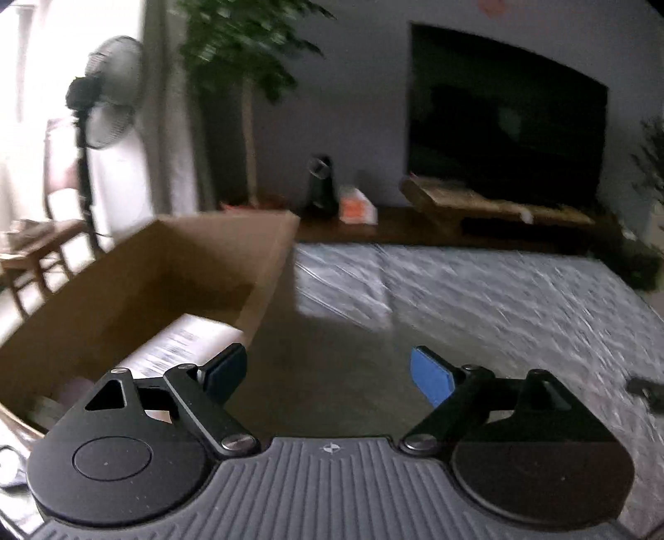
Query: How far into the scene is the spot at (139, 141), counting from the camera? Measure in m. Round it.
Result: around 0.93 m
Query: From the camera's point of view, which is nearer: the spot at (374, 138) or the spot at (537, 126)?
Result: the spot at (537, 126)
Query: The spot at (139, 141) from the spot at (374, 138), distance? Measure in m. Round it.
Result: around 1.03 m
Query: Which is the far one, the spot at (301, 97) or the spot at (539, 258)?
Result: the spot at (301, 97)
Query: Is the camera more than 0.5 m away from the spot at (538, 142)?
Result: yes
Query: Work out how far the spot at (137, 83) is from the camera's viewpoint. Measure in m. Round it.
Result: around 0.73 m
